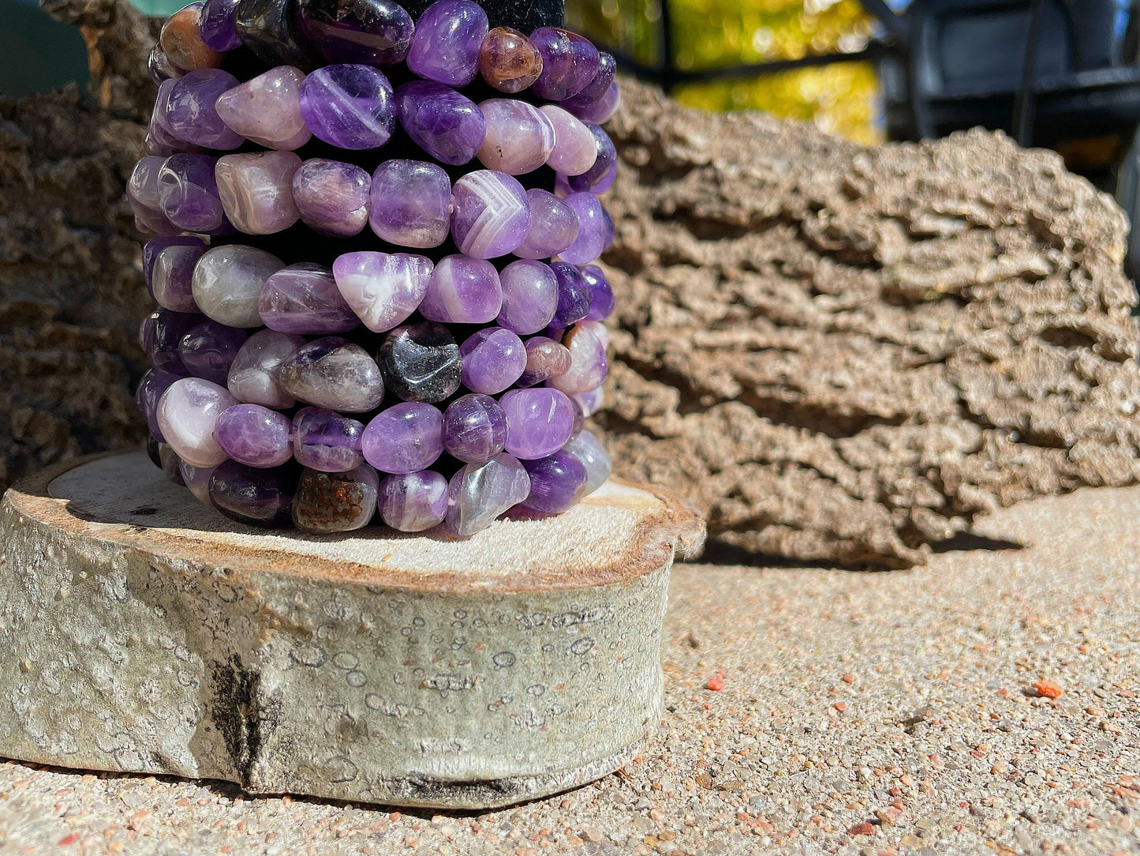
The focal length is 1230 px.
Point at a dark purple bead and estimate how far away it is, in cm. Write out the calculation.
Location: (349, 107)
Edge pixels: (301, 87), (394, 125)
Size in pixels = √((394 - 301)² + (125 - 87)²) = 100 px
Actual size ≈ 1.4 cm
Depth = focal length × actual size / size in pixels = 1230 × 1.4 / 100 = 17.2 cm
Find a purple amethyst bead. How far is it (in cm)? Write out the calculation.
Location: (382, 286)
Edge pixels: (336, 282), (427, 289)
Size in pixels = √((427 - 336)² + (289 - 282)²) = 91 px
Actual size ≈ 1.3 cm
Depth = focal length × actual size / size in pixels = 1230 × 1.3 / 91 = 17.6 cm
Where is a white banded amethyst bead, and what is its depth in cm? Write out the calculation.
Location: (334, 376)
Edge pixels: (282, 366), (383, 387)
Size in pixels = √((383 - 282)² + (387 - 366)²) = 103 px
Actual size ≈ 1.5 cm
Depth = focal length × actual size / size in pixels = 1230 × 1.5 / 103 = 17.9 cm
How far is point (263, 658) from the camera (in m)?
0.168
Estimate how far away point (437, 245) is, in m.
0.181
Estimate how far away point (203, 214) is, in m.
0.184
